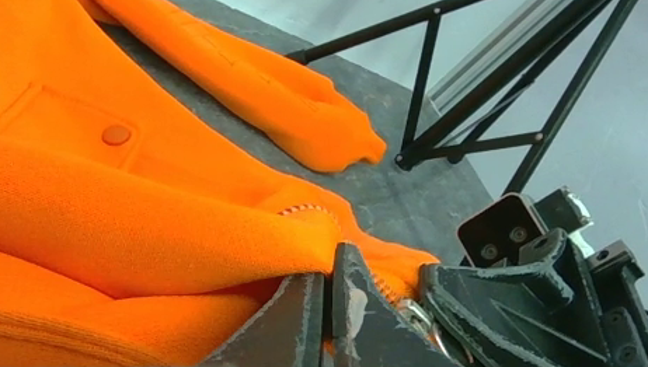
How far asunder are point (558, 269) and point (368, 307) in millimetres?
176

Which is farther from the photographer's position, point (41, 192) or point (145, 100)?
point (145, 100)

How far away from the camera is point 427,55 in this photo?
22.73 inches

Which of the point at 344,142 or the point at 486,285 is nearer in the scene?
the point at 486,285

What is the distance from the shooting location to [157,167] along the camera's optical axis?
36.0 centimetres

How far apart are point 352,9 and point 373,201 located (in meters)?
0.27

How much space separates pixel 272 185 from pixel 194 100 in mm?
98

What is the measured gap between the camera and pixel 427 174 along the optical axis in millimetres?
683

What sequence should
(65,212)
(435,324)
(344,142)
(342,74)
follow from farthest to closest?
(342,74)
(344,142)
(435,324)
(65,212)

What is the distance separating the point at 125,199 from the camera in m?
0.14

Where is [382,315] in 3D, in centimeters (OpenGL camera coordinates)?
(0.9, -2.1, -9.8)

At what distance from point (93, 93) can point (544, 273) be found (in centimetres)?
27.3

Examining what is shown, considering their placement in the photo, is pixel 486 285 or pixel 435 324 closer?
pixel 435 324

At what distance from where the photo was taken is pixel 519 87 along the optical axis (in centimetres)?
63.9

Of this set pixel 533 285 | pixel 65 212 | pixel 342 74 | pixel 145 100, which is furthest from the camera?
pixel 342 74

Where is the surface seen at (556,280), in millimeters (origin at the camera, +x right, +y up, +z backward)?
(90, -38, -233)

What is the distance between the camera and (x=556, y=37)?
1.757ft

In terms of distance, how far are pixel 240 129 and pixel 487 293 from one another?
31.0 cm

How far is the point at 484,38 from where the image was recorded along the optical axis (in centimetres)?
85.1

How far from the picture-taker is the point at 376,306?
0.338 feet

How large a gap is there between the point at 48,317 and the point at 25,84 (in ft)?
0.75

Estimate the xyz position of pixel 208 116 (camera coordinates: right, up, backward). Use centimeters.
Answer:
(-8.6, 5.0, -45.5)

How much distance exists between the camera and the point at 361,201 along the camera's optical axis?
0.54 m
